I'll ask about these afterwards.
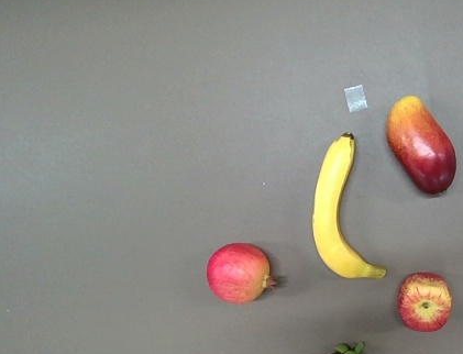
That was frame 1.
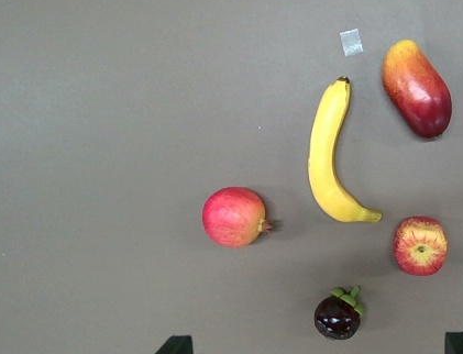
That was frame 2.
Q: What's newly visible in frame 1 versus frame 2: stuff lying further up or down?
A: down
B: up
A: B
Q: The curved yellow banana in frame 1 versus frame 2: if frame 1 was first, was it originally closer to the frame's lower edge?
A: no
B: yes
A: B
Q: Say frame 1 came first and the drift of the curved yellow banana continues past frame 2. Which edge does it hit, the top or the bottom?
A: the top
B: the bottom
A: A
